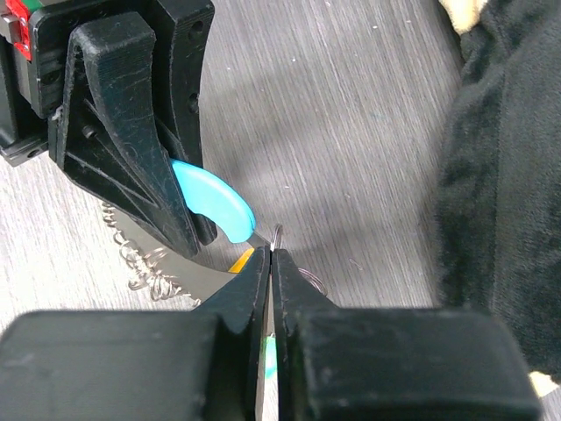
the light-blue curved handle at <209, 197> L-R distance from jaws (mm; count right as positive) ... -27
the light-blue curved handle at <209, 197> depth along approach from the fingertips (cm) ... 2
